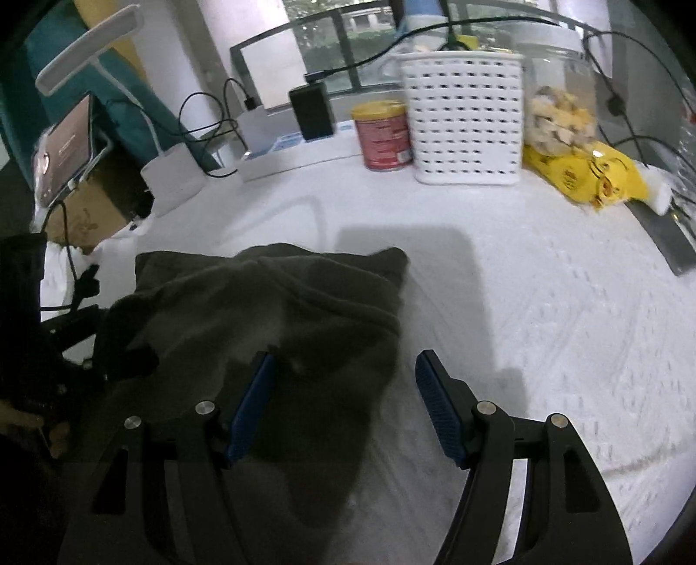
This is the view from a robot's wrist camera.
Q: Work out how far the point at (383,125) is from the camera's viewpoint. Give it in cm. Leave out the unit.
A: 20.2
Q: in the picture how much farther away the white perforated basket at (466,117) is than the point at (498,397)
Give it in cm. Leave out the unit.
A: 5.3
Q: Could you estimate how far the red can at (383,135) is from the camera? Give it in cm. Leave out the unit.
A: 20.9
